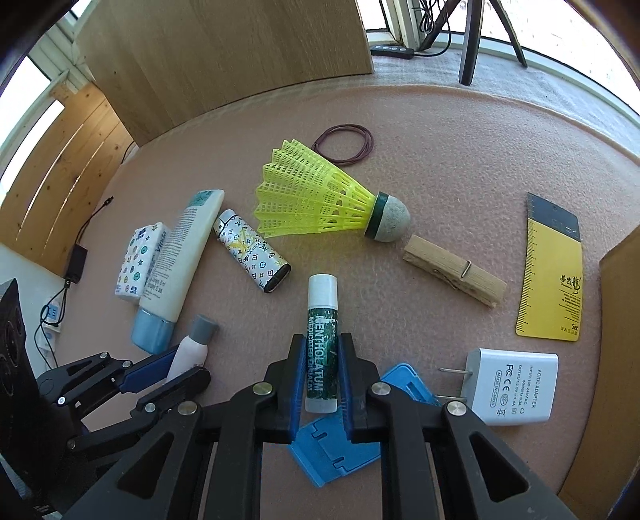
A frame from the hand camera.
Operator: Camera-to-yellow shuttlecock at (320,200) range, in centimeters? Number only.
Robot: 12.2
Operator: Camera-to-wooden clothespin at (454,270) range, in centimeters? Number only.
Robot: 11.2
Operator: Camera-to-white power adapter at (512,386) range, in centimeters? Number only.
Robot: 7.5
